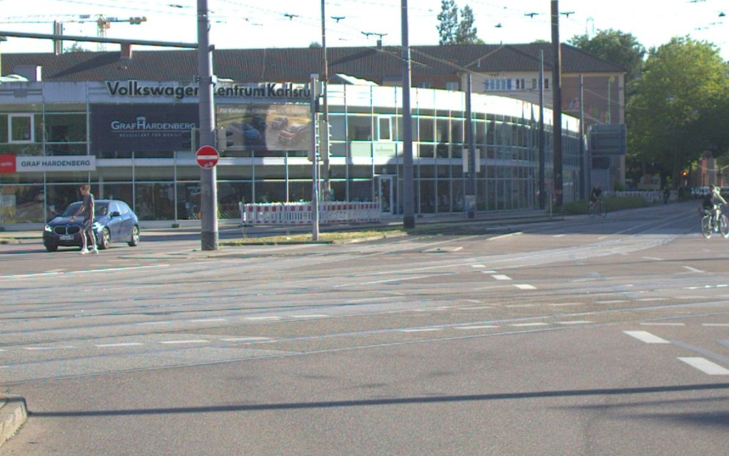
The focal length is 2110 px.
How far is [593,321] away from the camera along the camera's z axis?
78.6 feet

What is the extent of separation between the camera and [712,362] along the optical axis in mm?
19328

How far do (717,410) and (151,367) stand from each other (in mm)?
5308

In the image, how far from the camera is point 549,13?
4912 cm

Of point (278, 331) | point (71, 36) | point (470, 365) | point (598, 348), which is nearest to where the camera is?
point (470, 365)

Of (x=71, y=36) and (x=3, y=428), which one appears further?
(x=71, y=36)

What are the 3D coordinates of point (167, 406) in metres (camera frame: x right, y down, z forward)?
(-1.45, 1.30, 15.43)

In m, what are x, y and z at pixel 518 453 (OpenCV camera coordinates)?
(0.95, 1.37, 12.96)

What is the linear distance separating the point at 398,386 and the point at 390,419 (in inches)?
90.4

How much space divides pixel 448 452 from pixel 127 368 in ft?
19.7

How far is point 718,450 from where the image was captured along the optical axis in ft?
44.3

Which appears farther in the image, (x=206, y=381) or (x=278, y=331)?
(x=278, y=331)

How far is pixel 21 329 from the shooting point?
79.0 ft

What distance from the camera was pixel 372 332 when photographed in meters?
23.0

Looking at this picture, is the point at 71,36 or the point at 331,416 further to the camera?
the point at 71,36

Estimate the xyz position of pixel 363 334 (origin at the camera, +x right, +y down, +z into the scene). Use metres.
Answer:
(-0.01, 1.14, 22.58)

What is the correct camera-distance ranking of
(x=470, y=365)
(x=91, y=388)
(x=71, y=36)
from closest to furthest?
(x=91, y=388) < (x=470, y=365) < (x=71, y=36)

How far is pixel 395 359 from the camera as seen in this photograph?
63.6 ft

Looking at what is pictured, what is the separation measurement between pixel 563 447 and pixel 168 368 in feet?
19.3

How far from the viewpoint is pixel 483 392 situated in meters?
16.7

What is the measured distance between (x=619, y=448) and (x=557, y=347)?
23.7ft

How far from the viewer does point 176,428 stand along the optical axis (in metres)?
14.1

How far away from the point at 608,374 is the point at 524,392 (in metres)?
1.82
